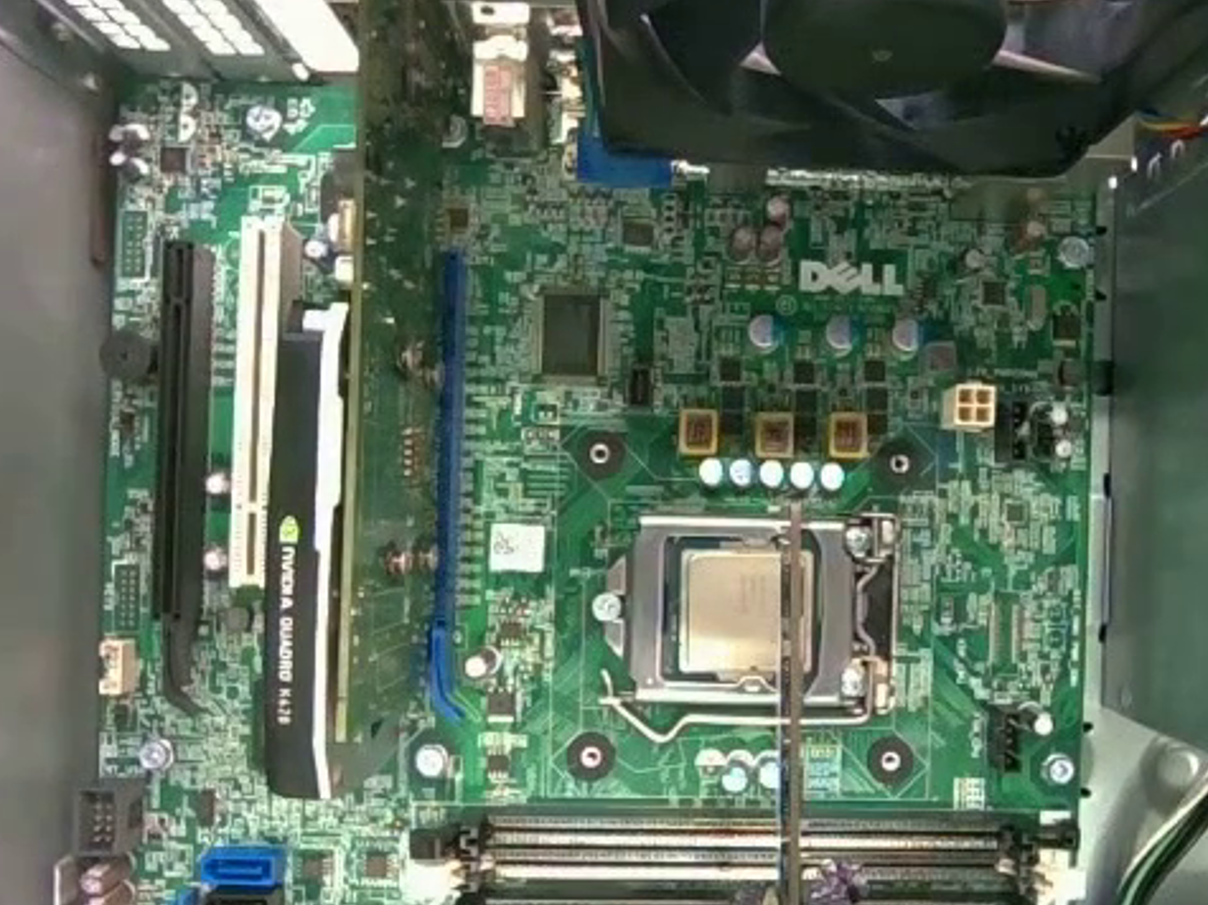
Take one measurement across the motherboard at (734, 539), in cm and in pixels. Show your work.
Physical span ≈ 24.4 cm
Opposite edges: (105, 505), (1085, 559)
Span in pixels = sqrt((1085 - 105)^2 + (559 - 505)^2) = 981 px
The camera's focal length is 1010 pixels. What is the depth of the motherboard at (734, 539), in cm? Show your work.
Distance = focal length * physical span / span in pixels = 1010 * 24.4 / 981 = 25.1 cm
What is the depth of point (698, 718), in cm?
24.8
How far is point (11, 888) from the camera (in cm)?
21.7
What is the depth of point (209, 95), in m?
0.245
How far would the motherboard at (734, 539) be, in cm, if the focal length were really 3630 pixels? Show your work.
Distance = focal length * physical span / span in pixels = 3630 * 24.4 / 981 = 90.3 cm
